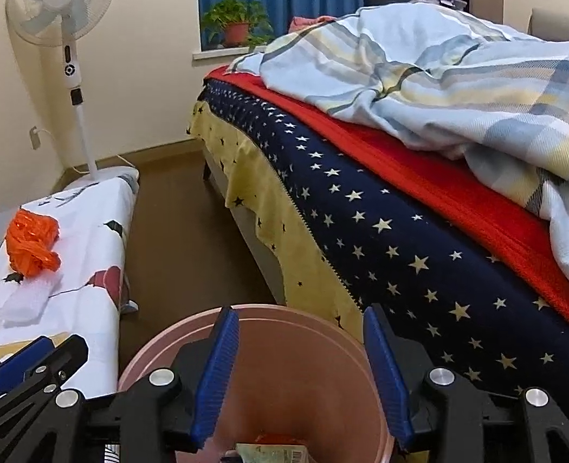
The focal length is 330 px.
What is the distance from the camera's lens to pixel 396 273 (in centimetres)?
20.9

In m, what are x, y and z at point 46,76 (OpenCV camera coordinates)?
(-1.106, -0.712, 1.124)

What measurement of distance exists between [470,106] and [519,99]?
53 mm

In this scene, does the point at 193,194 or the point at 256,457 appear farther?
the point at 193,194

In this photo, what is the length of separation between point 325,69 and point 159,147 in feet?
4.079

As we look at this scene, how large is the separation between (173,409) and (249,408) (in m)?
0.409

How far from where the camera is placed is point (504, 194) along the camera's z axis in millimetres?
181

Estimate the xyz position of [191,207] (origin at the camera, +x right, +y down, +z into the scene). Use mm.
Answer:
(-353, -90, 1223)

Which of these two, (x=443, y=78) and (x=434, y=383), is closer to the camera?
(x=434, y=383)

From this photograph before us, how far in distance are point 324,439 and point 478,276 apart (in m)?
0.343

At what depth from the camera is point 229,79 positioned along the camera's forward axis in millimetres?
738

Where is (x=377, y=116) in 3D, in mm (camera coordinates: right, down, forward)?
(86, -107, 288)

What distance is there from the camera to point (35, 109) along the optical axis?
105.2 centimetres

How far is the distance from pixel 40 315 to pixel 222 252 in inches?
27.80

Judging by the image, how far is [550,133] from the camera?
0.145 metres

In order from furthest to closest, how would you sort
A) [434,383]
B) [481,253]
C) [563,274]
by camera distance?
[481,253] > [563,274] > [434,383]

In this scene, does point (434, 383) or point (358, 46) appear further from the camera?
point (358, 46)

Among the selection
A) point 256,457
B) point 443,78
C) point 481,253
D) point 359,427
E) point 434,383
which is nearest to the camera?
point 434,383

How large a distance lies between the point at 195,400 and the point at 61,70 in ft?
5.474

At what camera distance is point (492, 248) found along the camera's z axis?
0.532 feet

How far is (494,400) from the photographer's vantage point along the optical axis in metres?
0.064

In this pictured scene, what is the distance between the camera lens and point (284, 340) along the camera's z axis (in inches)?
13.87

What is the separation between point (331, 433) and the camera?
0.362 metres
